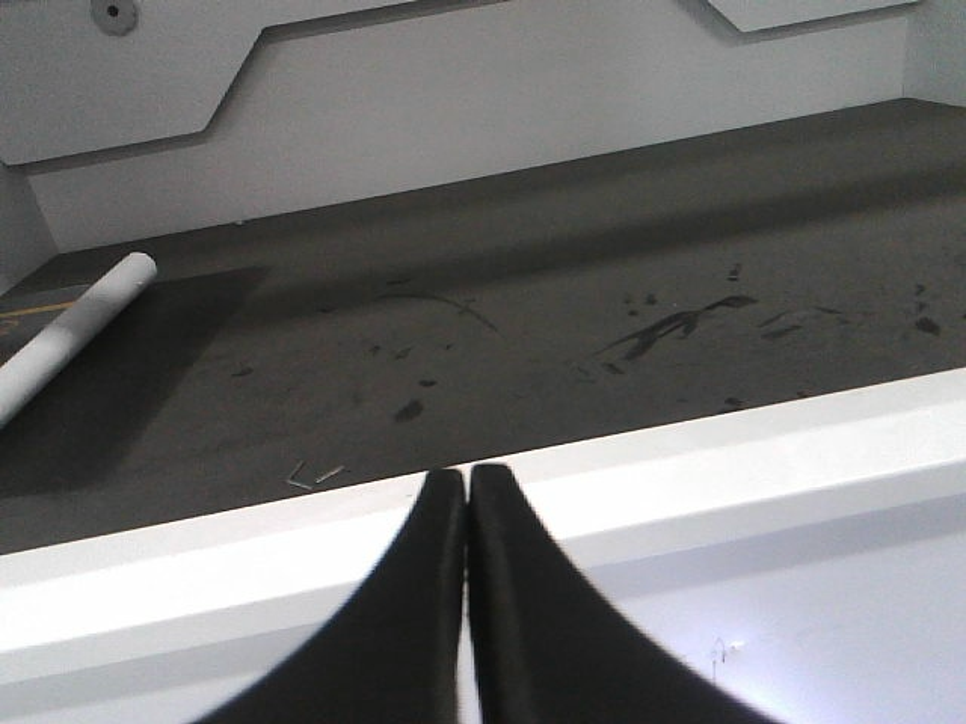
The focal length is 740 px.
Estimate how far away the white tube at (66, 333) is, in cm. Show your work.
Actual size ≈ 3.1 cm
Endpoints: (54, 321), (80, 347)
Size in the image = sqrt((80 - 54)^2 + (347 - 321)^2) = 37 px
Distance from the camera = focal length * actual size / size in the image = 740 * 3.1 / 37 = 62.0 cm
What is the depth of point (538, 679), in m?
0.063
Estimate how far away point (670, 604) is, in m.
0.364
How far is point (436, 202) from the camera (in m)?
0.970
